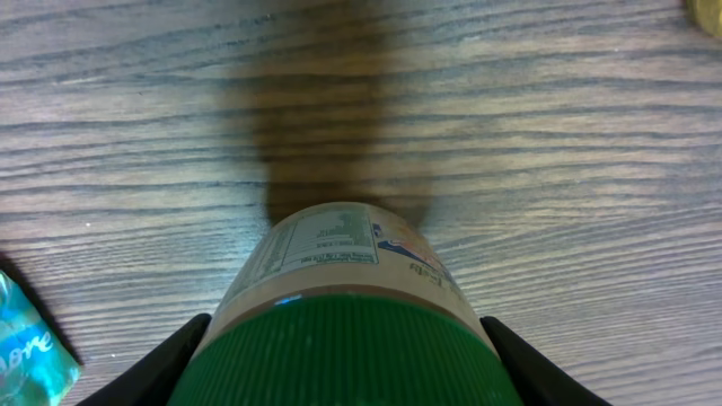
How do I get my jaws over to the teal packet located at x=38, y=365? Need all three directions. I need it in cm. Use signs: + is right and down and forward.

[-12.6, 4.7, 3.0]

